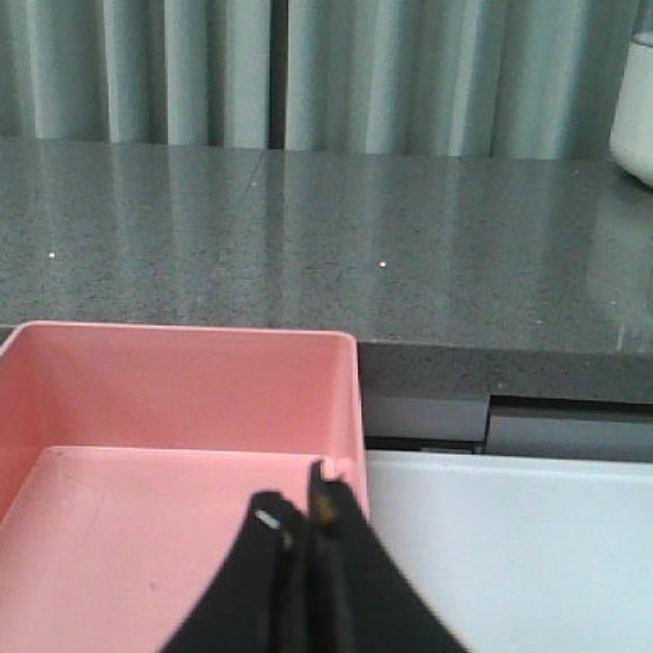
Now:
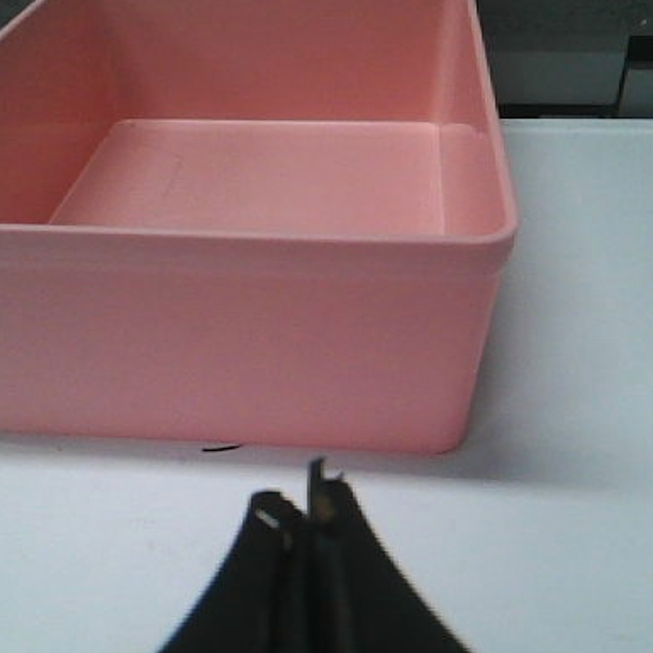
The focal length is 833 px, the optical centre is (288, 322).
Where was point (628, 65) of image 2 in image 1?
[491, 413]
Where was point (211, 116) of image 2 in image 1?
[132, 445]
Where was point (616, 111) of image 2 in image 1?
[484, 446]
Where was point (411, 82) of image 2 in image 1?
[310, 425]
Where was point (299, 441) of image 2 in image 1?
out of view
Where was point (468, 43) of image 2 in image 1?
[353, 430]
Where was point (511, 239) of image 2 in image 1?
out of view
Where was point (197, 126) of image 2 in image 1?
[119, 455]
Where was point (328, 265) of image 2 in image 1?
out of view
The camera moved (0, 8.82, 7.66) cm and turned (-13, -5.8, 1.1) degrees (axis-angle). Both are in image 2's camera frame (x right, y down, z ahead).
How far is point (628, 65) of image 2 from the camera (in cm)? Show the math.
In image 1: (491, 413)
Lens distortion: small
Without the rotation = (491, 413) rotated by (13, 5.8, -1.1) degrees = (584, 218)
Disparity in y = 218 - 65 = 153 px
Pixels from centre = 218 - 322 = -104 px
Depth = (focal length · move down - pixels from centre · move ahead) / disparity = (833 · 8.82 - (-104) · 7.66) / 153 = (7347.06 - (-796.64)) / 153 = 8143.7 / 153 = 53.2 cm
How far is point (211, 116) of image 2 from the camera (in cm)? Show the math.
In image 1: (132, 445)
Lens distortion: small
Without the rotation = (132, 445) rotated by (13, 5.8, -1.1) degrees = (220, 257)
Disparity in y = 257 - 116 = 141 px
Pixels from centre = 257 - 322 = -65 px
Depth = (focal length · move down - pixels from centre · move ahead) / disparity = (833 · 8.82 - (-65) · 7.66) / 141 = (7347.06 - (-497.9)) / 141 = 7844.96 / 141 = 55.6 cm
